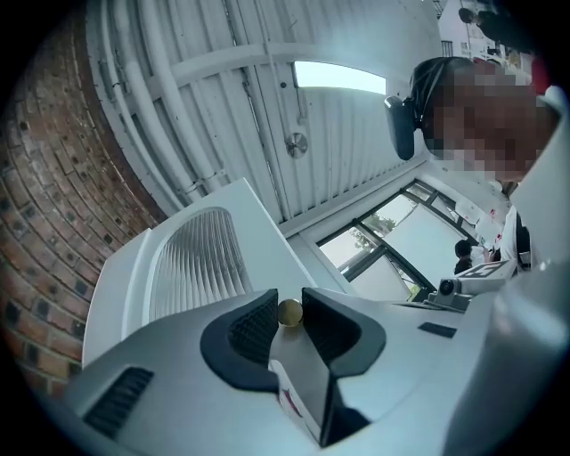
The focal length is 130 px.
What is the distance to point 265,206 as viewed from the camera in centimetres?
163.3

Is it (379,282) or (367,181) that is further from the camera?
(367,181)

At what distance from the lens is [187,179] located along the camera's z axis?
73.4cm

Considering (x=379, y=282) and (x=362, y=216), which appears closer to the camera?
(x=379, y=282)

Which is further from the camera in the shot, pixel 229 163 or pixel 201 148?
pixel 229 163

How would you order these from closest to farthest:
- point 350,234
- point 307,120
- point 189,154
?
point 189,154 → point 307,120 → point 350,234

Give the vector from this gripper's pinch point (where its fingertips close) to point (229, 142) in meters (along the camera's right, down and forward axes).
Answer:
(-0.499, -0.773, 0.934)

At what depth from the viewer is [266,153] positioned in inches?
49.85

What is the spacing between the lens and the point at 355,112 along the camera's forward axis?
130.0 centimetres

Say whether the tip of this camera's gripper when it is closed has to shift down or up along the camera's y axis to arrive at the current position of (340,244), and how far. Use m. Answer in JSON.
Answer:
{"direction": "down", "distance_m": 0.263}

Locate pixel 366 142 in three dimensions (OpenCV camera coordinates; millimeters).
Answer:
(1215, -1222, 1651)

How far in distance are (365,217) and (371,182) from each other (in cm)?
67.4

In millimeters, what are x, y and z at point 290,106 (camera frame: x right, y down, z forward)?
(56, -1115, 1040)

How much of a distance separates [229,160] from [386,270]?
2.311 m

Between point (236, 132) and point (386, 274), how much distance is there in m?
2.392

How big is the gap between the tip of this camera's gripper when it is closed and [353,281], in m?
1.830

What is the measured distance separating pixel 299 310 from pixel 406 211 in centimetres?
311.3

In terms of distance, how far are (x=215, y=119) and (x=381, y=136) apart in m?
2.363

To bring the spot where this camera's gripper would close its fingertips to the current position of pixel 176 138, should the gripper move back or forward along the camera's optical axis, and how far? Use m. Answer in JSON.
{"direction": "forward", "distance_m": 0.673}

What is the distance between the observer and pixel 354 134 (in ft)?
4.921

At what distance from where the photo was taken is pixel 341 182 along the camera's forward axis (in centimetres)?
192.5

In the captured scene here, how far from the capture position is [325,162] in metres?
1.598

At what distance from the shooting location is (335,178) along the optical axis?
1831 millimetres

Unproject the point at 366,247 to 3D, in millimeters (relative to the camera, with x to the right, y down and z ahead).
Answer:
(1226, 349, 1836)

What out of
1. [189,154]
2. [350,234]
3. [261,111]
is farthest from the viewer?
[350,234]

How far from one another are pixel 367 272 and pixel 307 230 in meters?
1.008

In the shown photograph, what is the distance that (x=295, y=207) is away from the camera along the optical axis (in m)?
1.844
